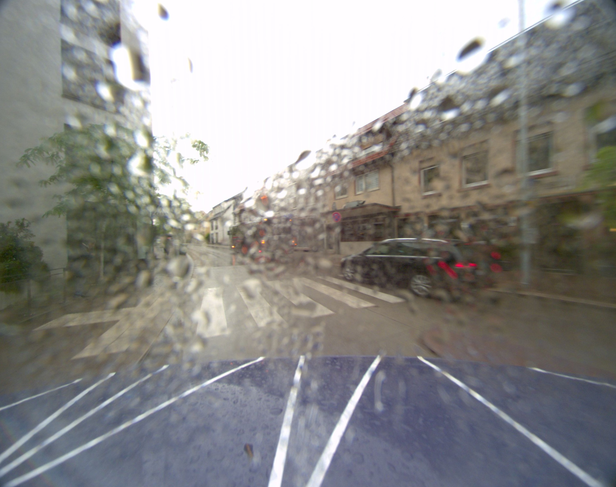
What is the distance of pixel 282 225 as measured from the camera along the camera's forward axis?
16258 mm

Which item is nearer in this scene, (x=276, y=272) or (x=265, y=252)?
(x=276, y=272)

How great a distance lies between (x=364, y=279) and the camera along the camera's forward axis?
7.29 m

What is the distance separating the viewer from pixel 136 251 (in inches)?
446

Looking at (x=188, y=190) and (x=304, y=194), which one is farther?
(x=304, y=194)

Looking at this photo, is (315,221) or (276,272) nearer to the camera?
(276,272)

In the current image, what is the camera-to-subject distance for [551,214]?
10.3 m

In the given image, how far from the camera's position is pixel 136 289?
7711mm

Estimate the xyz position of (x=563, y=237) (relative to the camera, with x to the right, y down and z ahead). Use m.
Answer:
(13.87, -0.33, 12.74)

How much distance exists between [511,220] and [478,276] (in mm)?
6470

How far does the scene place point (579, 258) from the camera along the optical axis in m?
8.01

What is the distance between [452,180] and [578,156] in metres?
3.91

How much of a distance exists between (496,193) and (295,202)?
55.0 ft

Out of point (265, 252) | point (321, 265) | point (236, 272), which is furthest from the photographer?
point (265, 252)

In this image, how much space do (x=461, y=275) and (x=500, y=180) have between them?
755cm

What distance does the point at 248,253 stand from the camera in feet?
60.5

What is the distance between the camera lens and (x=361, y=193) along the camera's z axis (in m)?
16.3

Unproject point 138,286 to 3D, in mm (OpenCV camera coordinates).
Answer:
(-6177, 1539, 8155)

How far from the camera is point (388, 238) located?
45.2ft

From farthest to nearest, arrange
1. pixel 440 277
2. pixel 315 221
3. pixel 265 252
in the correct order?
pixel 315 221, pixel 265 252, pixel 440 277

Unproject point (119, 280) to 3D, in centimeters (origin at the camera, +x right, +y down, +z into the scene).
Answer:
(-782, 152, 928)

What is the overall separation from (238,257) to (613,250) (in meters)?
19.7

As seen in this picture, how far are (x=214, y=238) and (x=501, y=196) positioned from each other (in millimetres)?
53071
